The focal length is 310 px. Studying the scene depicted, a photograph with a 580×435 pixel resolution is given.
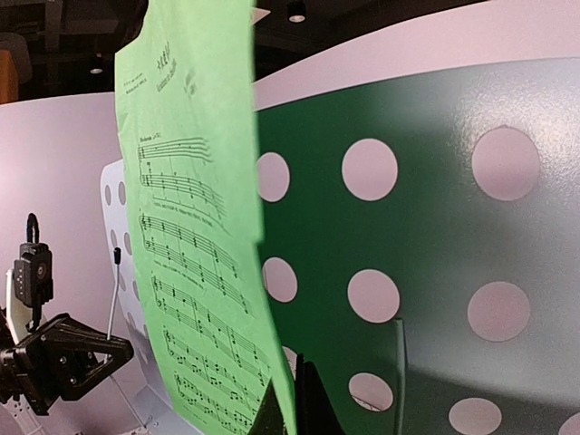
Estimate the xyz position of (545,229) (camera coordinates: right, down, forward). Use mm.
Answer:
(68, 4, 63)

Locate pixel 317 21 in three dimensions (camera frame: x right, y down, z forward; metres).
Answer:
(0.301, -2.235, 3.060)

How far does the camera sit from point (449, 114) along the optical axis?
0.251 ft

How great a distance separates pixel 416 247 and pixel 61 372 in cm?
29.0

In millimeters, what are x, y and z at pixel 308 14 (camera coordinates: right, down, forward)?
(191, -2240, 2943)

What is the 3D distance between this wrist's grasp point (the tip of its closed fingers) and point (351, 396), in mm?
39

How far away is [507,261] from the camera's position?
71 millimetres

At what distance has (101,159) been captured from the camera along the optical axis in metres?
0.674

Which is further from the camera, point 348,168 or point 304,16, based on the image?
point 304,16

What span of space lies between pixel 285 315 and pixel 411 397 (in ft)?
0.206

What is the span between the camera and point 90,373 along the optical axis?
20.7 cm

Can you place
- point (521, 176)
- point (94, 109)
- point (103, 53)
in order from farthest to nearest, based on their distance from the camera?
point (103, 53), point (94, 109), point (521, 176)

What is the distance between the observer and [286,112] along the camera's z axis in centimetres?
11.2

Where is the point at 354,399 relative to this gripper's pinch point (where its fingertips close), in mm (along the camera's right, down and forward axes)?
(25, 25, 19)

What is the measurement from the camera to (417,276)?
0.295ft

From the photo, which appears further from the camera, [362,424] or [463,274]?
[362,424]

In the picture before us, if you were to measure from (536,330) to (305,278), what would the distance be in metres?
0.084

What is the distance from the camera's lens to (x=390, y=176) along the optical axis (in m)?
0.091

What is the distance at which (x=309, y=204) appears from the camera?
112 mm

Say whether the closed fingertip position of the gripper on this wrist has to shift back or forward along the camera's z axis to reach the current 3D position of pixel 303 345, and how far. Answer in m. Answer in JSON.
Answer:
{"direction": "forward", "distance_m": 0.032}

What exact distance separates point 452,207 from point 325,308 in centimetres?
6.1

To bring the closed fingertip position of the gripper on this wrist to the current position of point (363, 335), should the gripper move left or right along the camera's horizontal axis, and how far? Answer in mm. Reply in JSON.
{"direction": "right", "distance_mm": 25}

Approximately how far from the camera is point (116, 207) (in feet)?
0.800

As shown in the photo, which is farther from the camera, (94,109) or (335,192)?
(94,109)

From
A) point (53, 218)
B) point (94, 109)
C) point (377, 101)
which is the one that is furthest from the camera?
point (94, 109)

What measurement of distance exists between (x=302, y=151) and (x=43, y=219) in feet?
2.520

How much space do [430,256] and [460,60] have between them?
6.0 cm
